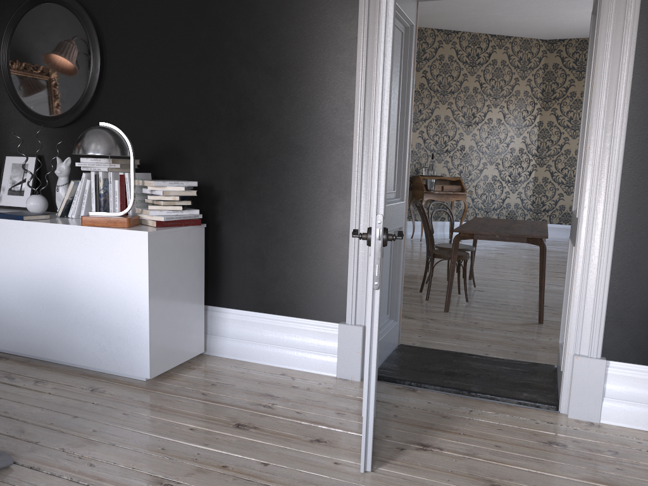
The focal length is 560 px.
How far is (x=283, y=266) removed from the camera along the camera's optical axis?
138 inches

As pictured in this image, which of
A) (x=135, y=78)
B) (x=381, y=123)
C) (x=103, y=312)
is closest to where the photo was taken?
(x=381, y=123)

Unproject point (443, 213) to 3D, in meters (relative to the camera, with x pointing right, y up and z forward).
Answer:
(2.35, 0.80, 10.98)

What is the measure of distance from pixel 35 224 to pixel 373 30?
2275 millimetres

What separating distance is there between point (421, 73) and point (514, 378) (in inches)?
322

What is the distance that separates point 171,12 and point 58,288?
186cm

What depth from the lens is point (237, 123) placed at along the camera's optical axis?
3501 mm

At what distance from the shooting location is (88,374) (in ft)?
10.9

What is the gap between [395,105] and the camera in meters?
3.56

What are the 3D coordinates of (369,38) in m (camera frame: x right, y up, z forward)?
(0.25, 1.20, 3.12)

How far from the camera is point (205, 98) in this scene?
3560 mm

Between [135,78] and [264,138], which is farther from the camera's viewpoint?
[135,78]

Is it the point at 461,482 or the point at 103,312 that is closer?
the point at 461,482

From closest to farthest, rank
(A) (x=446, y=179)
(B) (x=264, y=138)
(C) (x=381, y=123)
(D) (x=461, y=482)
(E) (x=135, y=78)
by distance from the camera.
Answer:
1. (C) (x=381, y=123)
2. (D) (x=461, y=482)
3. (B) (x=264, y=138)
4. (E) (x=135, y=78)
5. (A) (x=446, y=179)

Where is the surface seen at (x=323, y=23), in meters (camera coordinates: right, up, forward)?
(-0.01, 1.32, 3.22)

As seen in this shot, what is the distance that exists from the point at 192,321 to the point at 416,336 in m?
1.76

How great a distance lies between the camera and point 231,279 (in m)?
3.66

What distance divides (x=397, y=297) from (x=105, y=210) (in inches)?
79.0

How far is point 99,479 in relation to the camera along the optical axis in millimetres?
2233

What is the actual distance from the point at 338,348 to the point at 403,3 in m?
2.11

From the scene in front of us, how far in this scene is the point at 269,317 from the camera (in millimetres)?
3584

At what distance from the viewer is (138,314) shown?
314cm

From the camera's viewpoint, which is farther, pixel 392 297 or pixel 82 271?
pixel 392 297
